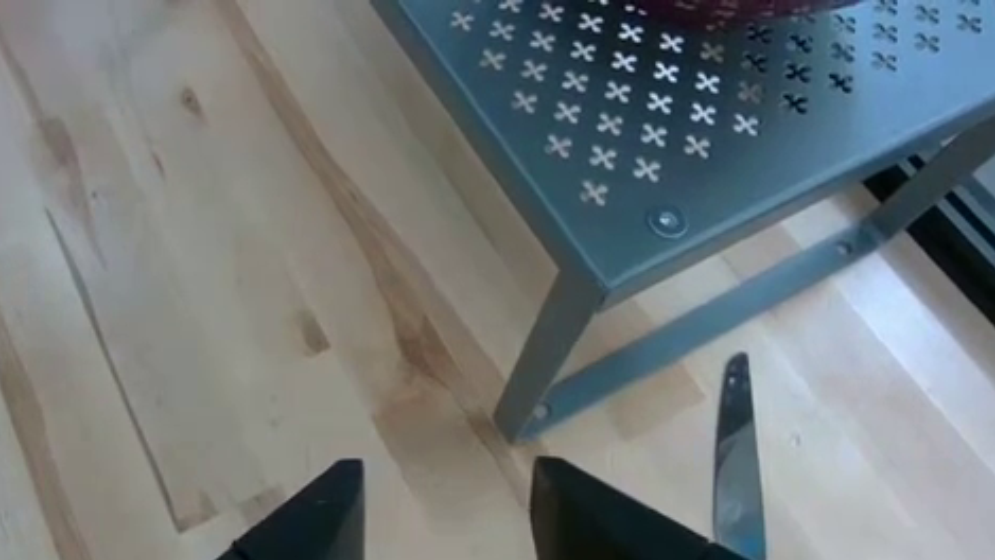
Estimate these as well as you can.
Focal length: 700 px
Prompt: Suppose you drive the end effector forward by 6 centimeters. Would you still come up short of the silver utensil near [735, 459]?
[A] Yes [B] No
Response: [A]

Prompt: How far does the silver utensil near [735, 459] sit to either side of the jaws?
[A] 12.8 centimeters right [B] 12.8 centimeters left
Response: [A]

